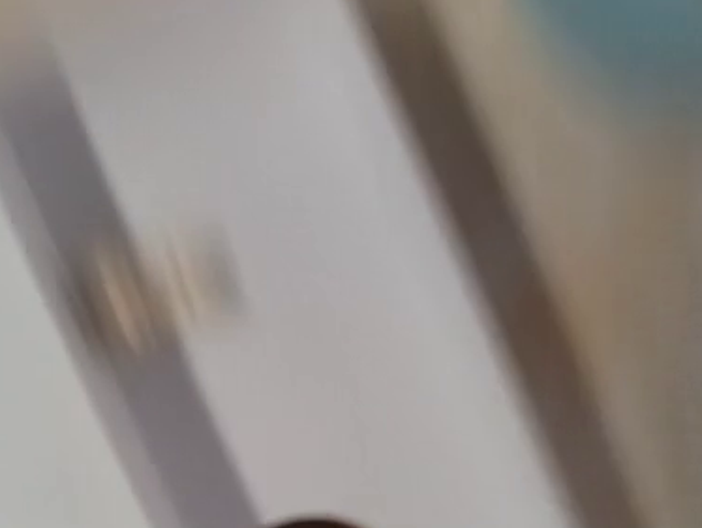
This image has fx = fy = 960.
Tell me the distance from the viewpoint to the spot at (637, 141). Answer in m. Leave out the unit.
0.233
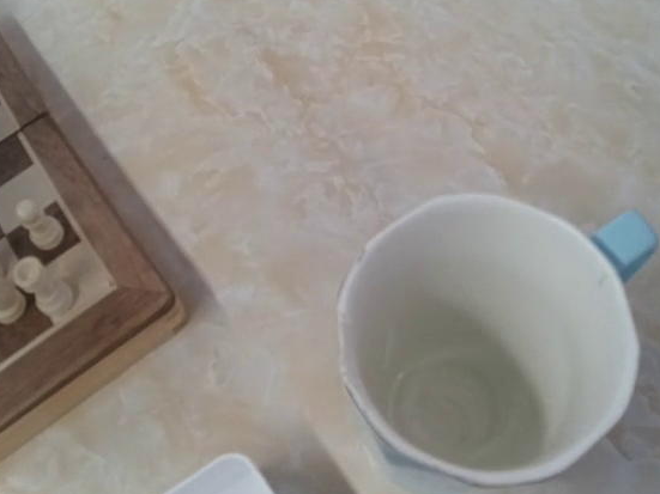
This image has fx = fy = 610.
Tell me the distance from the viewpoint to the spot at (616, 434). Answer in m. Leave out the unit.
0.247
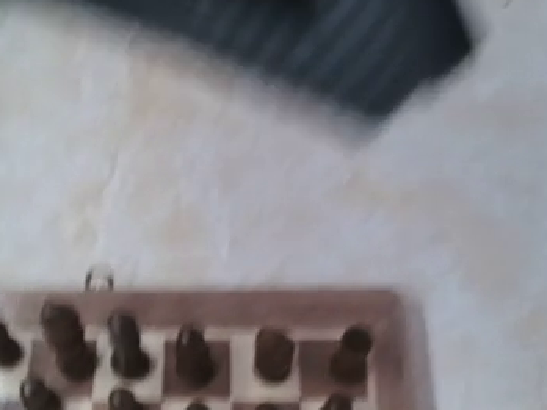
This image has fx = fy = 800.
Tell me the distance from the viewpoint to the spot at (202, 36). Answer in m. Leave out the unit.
0.104
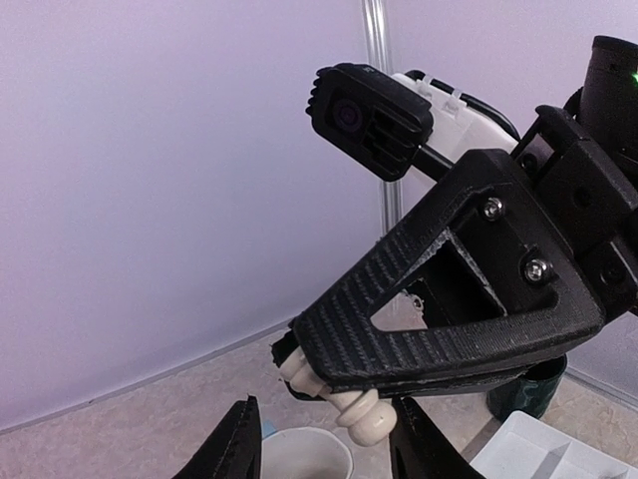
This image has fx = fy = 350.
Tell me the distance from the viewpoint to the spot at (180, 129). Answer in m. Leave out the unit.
0.457
